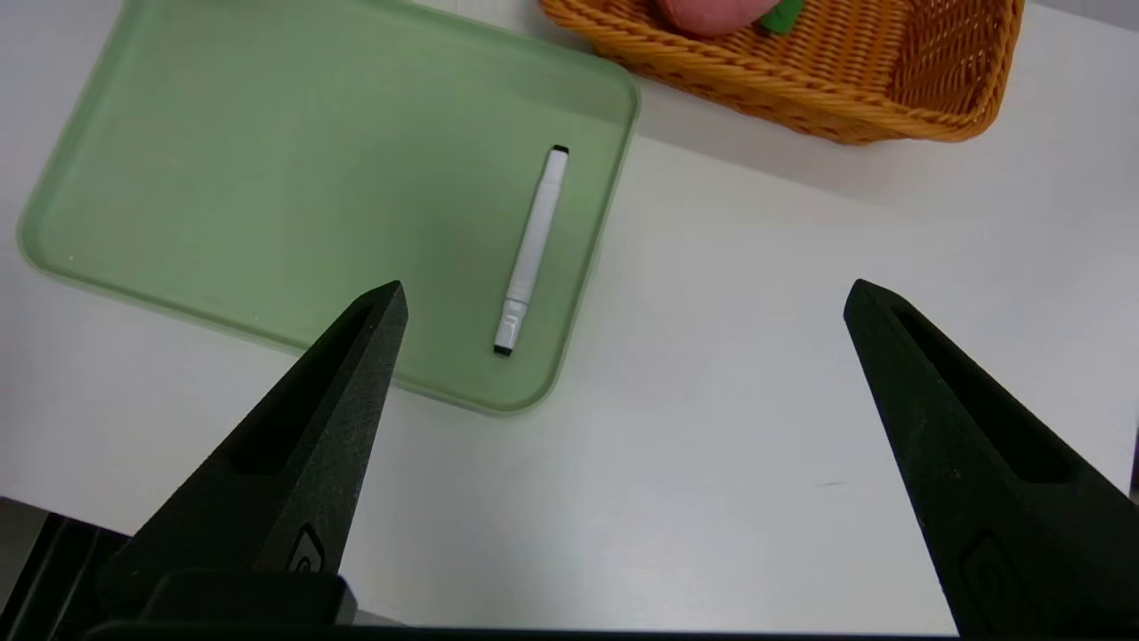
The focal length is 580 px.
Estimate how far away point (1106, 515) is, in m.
0.068
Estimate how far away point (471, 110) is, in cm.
42.5
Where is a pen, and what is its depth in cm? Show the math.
Location: (531, 249)
Opposite edges: (501, 353), (562, 146)
Size in the image = √((562 - 501)² + (353 - 146)²) = 216 px
Real size ≈ 15.2 cm
Distance from the camera = focal length × real size / size in the image = 580 × 15.2 / 216 = 40.8 cm
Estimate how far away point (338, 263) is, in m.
0.402
